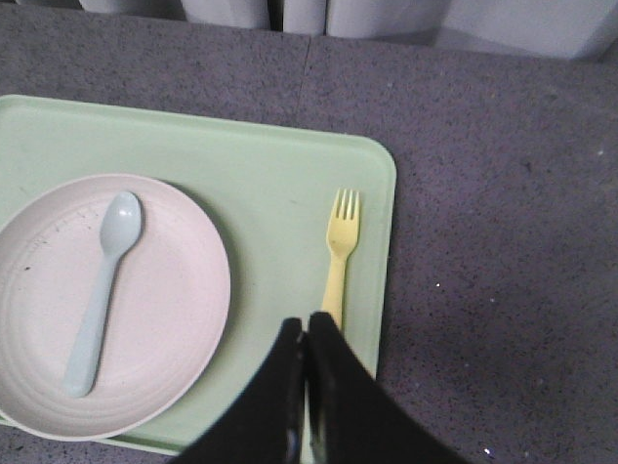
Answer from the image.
Find the depth of the spot at pixel (x=27, y=86). Give it in centimetres. Digits only. Answer: 45.0
The spot at pixel (x=351, y=220) is how far from the camera (centimetres)? Digits only. Answer: 39.5
From where this photo was taken, how far away is the spot at pixel (x=404, y=226) (centimetres)? Digits only. Answer: 40.0
